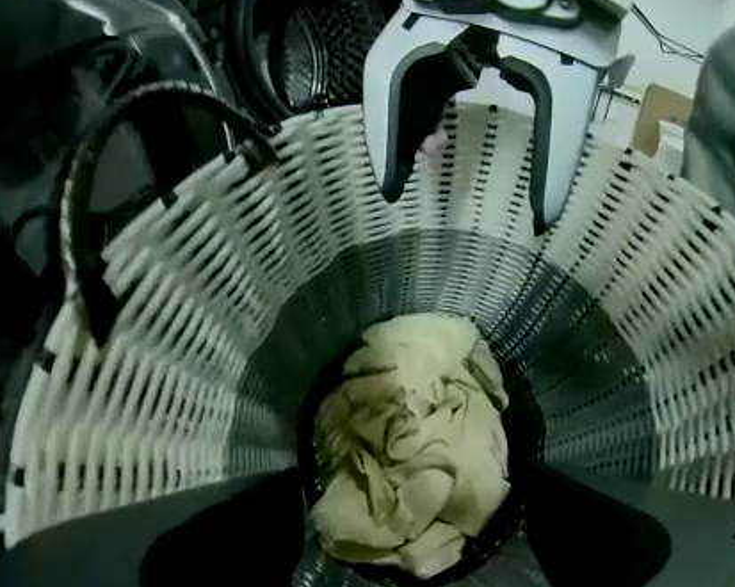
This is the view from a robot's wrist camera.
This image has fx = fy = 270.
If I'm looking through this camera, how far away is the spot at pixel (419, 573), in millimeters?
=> 191 mm
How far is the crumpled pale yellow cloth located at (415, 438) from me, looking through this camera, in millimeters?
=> 285 mm
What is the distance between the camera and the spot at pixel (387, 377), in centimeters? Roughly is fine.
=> 34 cm
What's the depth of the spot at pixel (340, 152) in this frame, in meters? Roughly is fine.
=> 0.21 m
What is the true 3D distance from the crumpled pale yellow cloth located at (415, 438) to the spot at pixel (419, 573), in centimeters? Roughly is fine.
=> 16 cm
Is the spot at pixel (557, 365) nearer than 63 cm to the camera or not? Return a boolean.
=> True
